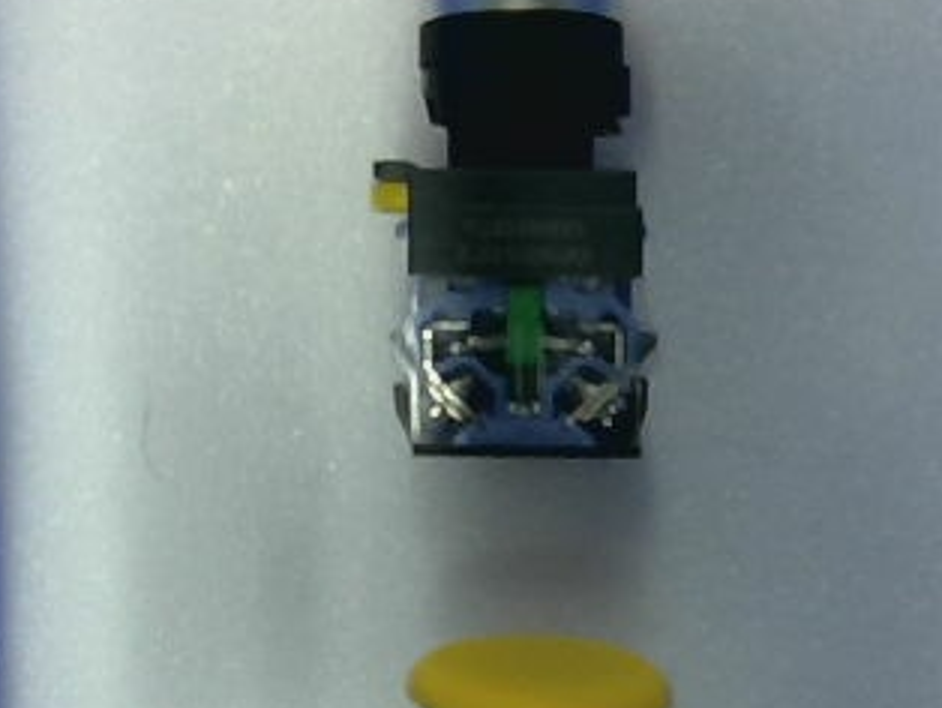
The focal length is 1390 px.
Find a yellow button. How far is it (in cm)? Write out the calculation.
Position in the image: (526, 697)
Edges: (415, 700), (667, 700)
Apparent span = 667 - 415 = 252 px
True span ~ 3.6 cm
Depth = focal length * true span / apparent span = 1390 * 3.6 / 252 = 19.9 cm
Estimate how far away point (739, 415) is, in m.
0.222
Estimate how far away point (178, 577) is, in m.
0.223
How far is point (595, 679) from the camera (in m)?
0.202
